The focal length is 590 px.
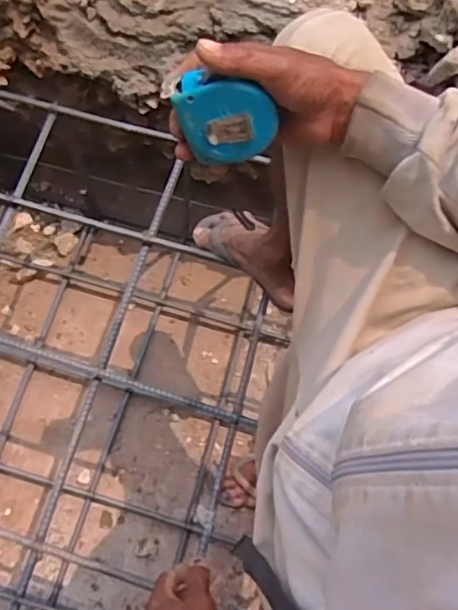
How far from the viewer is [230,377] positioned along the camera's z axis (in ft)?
4.757

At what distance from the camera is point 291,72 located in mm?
415

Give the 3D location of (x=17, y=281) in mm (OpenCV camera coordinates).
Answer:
(-535, -62, 1451)

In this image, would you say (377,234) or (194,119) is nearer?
(194,119)

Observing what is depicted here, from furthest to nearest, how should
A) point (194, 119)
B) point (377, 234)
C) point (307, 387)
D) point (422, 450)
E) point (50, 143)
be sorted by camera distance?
1. point (50, 143)
2. point (307, 387)
3. point (377, 234)
4. point (194, 119)
5. point (422, 450)

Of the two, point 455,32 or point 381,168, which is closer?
point 381,168

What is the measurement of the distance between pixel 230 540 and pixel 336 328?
3.106 feet

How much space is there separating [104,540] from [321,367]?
37.56 inches

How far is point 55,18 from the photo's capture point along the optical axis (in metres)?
0.976

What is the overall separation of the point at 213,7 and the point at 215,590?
115.9 centimetres

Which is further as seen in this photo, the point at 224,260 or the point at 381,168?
the point at 224,260

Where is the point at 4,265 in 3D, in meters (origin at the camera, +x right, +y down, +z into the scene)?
(-0.569, -0.102, 1.450)

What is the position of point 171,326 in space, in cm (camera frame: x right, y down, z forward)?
(-14.4, 4.9, 145.5)

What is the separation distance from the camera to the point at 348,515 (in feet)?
1.039

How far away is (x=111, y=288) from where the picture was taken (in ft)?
4.805

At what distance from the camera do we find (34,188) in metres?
1.485

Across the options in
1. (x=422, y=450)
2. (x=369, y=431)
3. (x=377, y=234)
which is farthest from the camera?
(x=377, y=234)

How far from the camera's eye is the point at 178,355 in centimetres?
144.6

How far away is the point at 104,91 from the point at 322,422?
0.870m

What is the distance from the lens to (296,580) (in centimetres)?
44.0

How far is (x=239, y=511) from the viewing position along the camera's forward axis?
4.471 ft

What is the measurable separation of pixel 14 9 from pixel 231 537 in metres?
1.157

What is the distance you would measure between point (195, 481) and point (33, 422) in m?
0.396
